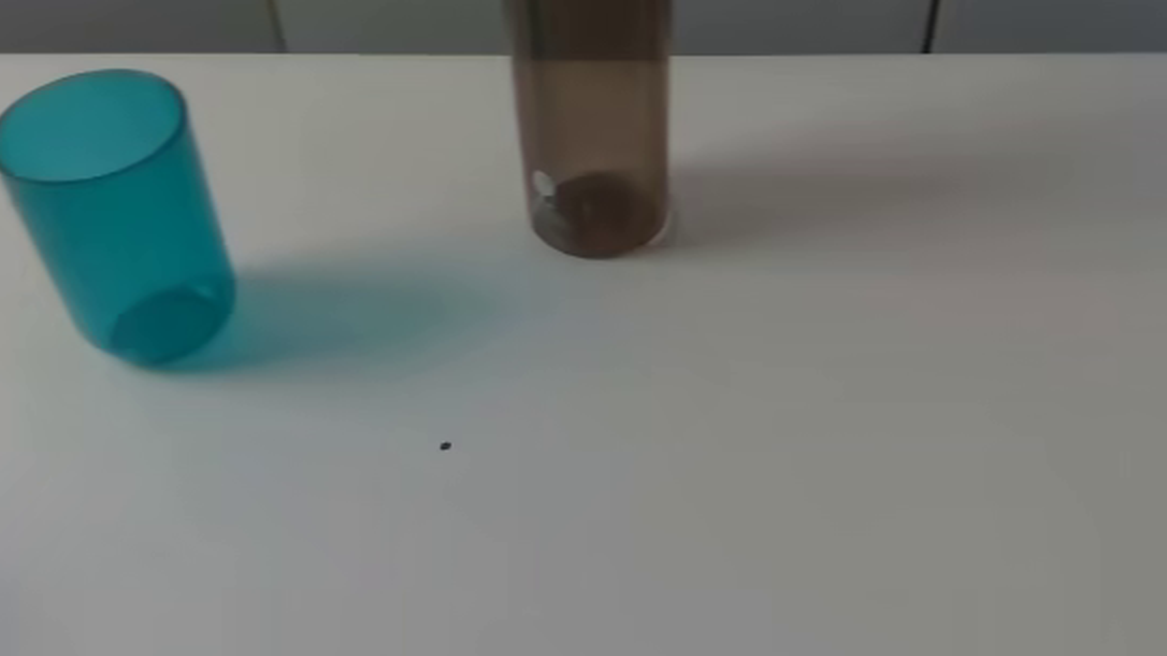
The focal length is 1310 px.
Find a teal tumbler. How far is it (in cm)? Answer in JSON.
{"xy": [112, 216], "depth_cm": 48.4}
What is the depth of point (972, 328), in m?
0.541
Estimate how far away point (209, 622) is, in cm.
44.8
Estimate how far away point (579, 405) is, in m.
0.515
